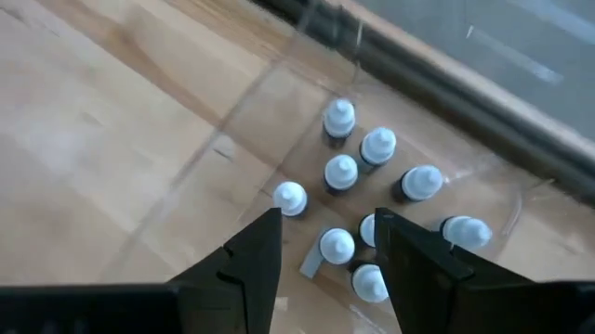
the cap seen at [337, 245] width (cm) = 1.8
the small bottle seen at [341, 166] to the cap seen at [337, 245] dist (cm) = 4.0
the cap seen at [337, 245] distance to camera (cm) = 15.1
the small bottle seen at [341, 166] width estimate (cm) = 1.8
